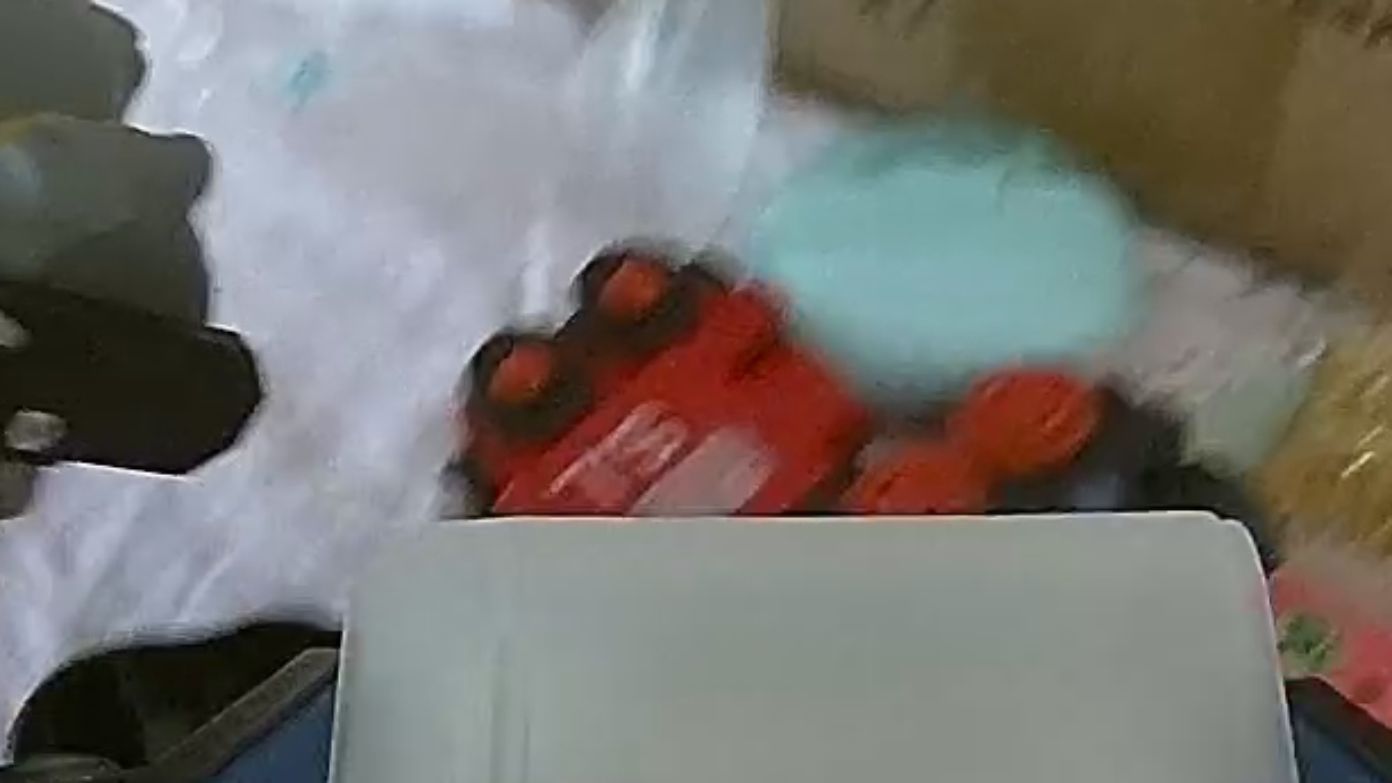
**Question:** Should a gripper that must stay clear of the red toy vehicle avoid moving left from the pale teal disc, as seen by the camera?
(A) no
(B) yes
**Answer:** B

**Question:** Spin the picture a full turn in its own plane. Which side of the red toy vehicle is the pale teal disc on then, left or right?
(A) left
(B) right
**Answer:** B

